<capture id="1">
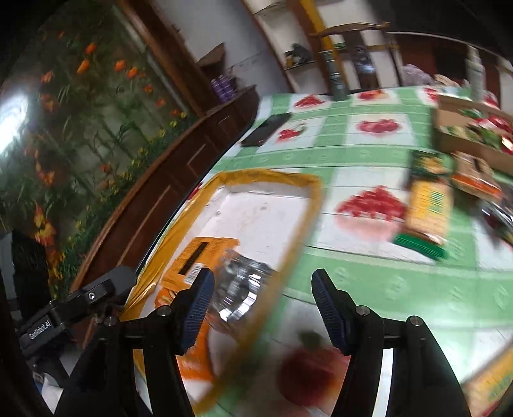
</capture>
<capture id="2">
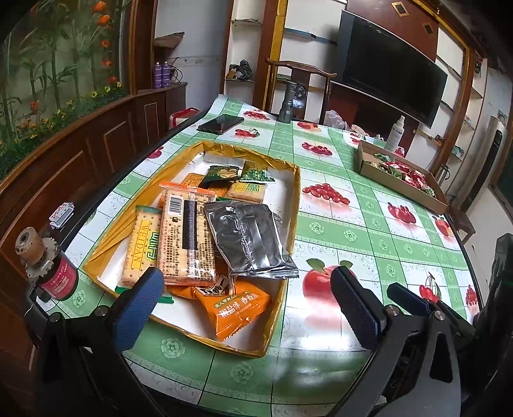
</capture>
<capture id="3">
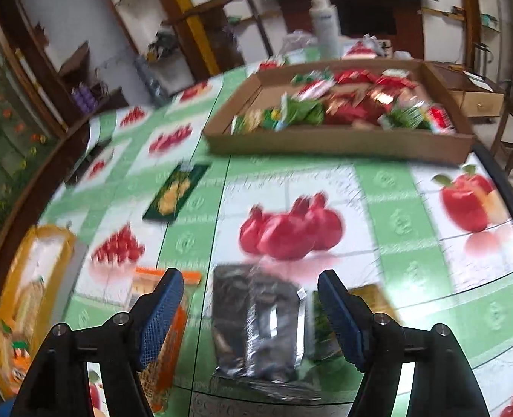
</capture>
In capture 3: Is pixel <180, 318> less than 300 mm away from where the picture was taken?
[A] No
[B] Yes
[B]
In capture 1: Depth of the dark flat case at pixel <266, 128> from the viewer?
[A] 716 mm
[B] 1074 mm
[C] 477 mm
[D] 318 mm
[C]
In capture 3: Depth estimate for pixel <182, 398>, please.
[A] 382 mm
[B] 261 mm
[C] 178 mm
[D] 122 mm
[D]
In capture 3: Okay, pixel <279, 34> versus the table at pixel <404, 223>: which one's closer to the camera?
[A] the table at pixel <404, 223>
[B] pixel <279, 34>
[A]
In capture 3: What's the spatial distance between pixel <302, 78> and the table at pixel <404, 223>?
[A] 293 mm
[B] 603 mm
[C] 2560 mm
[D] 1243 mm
[A]
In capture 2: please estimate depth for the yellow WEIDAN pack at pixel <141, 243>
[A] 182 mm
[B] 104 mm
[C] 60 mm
[A]
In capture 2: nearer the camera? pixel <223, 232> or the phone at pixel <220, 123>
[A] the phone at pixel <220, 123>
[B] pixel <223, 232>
[B]
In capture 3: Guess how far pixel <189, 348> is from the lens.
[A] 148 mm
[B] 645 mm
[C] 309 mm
[A]
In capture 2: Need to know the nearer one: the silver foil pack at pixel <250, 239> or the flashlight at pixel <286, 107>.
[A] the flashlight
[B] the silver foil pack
[B]
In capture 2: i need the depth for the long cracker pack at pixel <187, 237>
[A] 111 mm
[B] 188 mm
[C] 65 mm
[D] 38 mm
[B]
